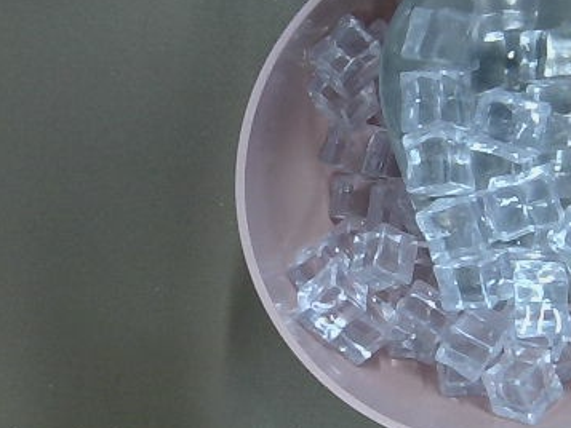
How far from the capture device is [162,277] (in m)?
0.368

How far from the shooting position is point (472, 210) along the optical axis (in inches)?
11.31

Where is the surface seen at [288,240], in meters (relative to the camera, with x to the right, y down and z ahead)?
(0.001, 0.012, 0.328)

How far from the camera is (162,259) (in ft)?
1.209

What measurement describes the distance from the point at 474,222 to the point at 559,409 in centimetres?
8.5

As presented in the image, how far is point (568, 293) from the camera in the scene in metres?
0.301

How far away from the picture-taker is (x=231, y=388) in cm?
36.5

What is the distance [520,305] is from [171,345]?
0.171 metres

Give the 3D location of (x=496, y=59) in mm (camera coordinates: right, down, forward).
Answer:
(82, -59, 289)

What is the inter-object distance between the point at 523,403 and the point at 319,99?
154 mm

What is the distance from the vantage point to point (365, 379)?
302mm

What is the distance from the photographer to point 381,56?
29.0cm

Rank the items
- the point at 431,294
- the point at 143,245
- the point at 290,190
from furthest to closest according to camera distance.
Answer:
the point at 143,245 > the point at 290,190 > the point at 431,294

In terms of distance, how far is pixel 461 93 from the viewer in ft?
0.946

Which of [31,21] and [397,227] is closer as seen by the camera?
[397,227]

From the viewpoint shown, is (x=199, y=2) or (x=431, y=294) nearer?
(x=431, y=294)

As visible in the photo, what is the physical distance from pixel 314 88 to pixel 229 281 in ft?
0.349

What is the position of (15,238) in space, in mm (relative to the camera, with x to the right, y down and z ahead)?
(-133, 13, 369)

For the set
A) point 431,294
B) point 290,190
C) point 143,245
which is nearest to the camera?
point 431,294

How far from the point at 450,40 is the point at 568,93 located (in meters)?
0.050

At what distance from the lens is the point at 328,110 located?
13.10 inches
